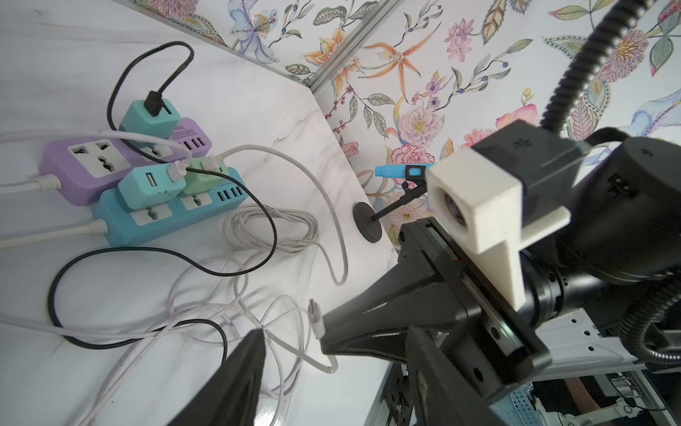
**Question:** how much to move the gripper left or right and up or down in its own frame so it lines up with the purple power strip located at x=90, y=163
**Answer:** 22.8 cm left; 2.3 cm up

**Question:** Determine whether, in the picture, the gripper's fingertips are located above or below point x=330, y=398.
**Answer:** Above

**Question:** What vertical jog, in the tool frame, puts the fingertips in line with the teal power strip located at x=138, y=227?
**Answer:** 3.0 cm down

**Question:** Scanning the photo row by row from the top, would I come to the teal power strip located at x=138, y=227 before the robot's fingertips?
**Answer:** Yes

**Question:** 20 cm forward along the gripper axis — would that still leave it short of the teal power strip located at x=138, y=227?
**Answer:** No

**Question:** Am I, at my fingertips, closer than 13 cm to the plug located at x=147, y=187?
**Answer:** No

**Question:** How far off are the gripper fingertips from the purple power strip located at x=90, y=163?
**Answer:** Approximately 27.5 cm

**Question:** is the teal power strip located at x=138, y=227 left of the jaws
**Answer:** Yes

